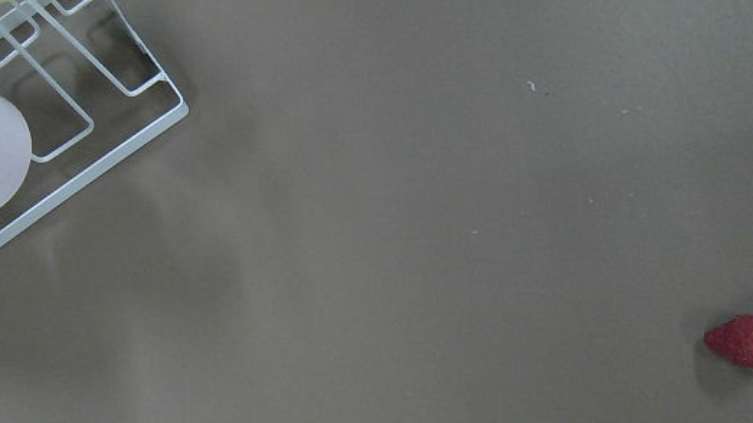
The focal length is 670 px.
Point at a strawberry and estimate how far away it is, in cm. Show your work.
Pixel: (746, 338)
Edge pixels: (741, 315), (741, 366)
Apparent size = 366 - 315 = 51 px
Real size ≈ 2.8 cm
Distance from the camera = focal length × real size / apparent size = 670 × 2.8 / 51 = 36.8 cm
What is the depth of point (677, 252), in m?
0.408
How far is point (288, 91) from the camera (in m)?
0.445
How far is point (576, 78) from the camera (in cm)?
43.3
